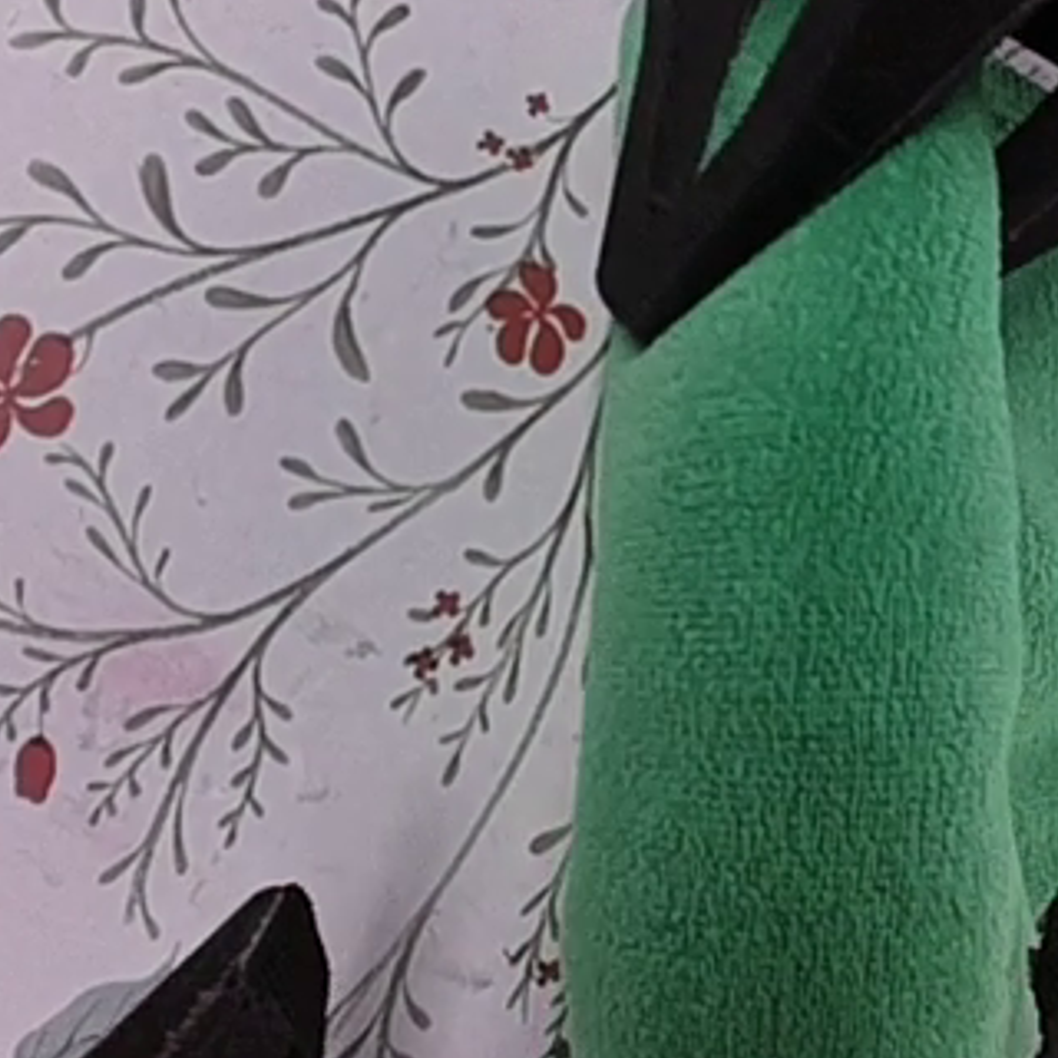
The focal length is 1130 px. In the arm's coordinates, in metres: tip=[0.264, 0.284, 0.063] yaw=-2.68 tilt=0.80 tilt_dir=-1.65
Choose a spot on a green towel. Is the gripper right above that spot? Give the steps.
Green towel: at (887, 689)
Where the gripper would land: (635, 917)
Error right in the image ≈ 0.021 m
Error up in the image ≈ 0.023 m
Image right, in the arm's axes = (cos(yaw), sin(yaw)) = (cos(-2.68), sin(-2.68)) = (-0.895, -0.445)
Image up, in the arm's axes = (-sin(yaw), cos(yaw)) = (0.445, -0.895)
Move = error right × image right + error up × image up = 0.021 × (-0.895, -0.445) + 0.023 × (0.445, -0.895) = (-0.009, -0.030) m
Target = tip + move = (0.264, 0.284) + (-0.009, -0.030) = (0.255, 0.254) m
Length of the move = √((-0.009)² + (-0.030)²) = 0.031 m
Lined up (within 0.02 m)? 0.031 ≥ 0.02, so no
